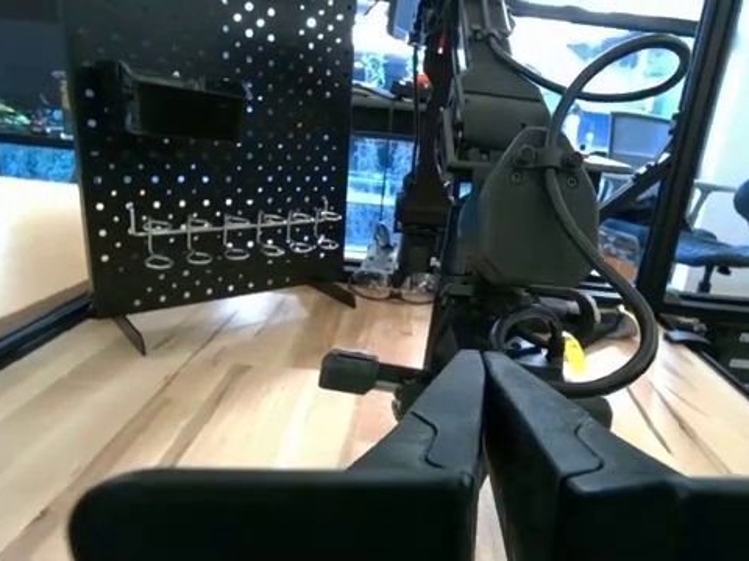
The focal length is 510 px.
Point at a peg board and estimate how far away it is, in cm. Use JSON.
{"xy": [272, 45], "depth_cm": 53.7}
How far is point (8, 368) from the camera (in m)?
0.44
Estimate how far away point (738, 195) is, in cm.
232.3
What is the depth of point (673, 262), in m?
0.76
